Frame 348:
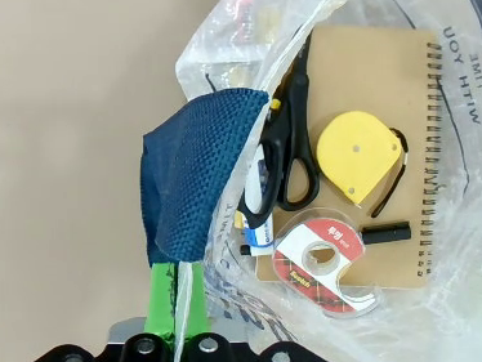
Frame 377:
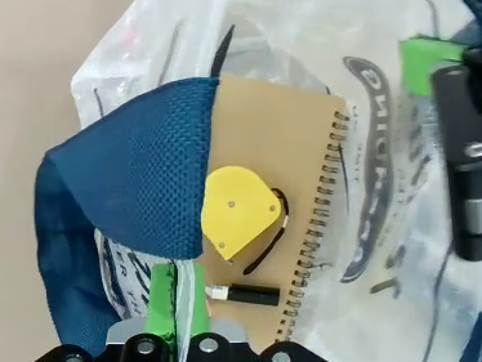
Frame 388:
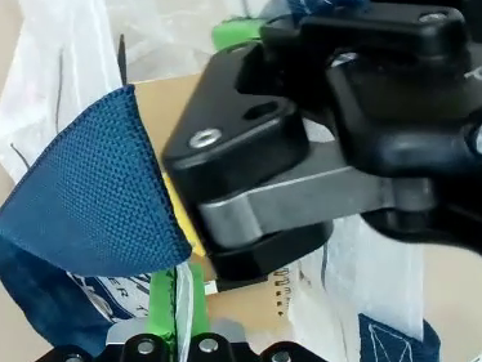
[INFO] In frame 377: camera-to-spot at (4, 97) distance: 13.5 in
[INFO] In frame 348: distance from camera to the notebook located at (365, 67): 9.2 in
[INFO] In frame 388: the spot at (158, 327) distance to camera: 4.8 in
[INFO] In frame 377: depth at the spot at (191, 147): 4.8 in
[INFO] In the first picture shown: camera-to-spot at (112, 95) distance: 14.0 in
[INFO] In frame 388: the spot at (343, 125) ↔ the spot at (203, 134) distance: 0.8 in
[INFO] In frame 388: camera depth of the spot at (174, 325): 4.8 in
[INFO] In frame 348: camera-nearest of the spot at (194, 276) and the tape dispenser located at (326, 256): The spot at (194, 276)
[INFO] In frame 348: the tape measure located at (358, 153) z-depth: 9.0 in
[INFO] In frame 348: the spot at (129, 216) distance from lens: 14.4 in
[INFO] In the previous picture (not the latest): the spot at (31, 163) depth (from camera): 14.0 in
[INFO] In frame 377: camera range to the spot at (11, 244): 14.0 in
